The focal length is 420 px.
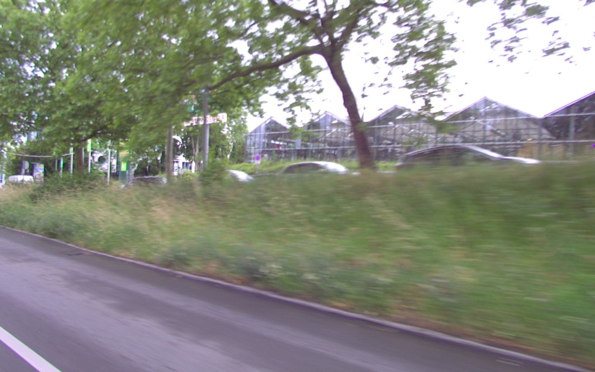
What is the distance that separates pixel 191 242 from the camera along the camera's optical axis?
9.05 meters

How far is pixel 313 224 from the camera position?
351 inches

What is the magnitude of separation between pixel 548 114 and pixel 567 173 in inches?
771

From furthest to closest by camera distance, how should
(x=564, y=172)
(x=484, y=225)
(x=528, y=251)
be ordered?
(x=564, y=172), (x=484, y=225), (x=528, y=251)

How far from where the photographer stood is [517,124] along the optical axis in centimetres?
3040

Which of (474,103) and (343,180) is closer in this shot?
(343,180)

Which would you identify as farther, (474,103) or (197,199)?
(474,103)

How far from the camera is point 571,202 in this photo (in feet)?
22.8

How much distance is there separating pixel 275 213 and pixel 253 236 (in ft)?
2.46

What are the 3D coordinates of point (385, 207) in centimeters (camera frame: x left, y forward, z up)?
(-175, 830, -40)

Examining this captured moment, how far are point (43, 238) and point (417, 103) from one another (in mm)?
12827

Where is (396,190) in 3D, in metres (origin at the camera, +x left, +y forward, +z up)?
(-1.98, 8.34, -0.09)

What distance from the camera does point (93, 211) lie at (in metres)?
13.4

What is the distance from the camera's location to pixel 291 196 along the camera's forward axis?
10634 millimetres

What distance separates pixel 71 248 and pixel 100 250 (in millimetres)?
1627

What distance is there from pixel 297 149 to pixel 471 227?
96.4 ft

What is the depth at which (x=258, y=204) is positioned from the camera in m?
10.7

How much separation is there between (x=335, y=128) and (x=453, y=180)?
2774cm

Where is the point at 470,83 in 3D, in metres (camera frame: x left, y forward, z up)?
(-4.46, 10.75, 2.58)

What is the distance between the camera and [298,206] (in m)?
9.32

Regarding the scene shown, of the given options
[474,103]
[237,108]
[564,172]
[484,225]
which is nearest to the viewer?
[484,225]

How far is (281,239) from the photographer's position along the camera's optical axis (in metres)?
8.19

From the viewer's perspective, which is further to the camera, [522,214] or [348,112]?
[348,112]
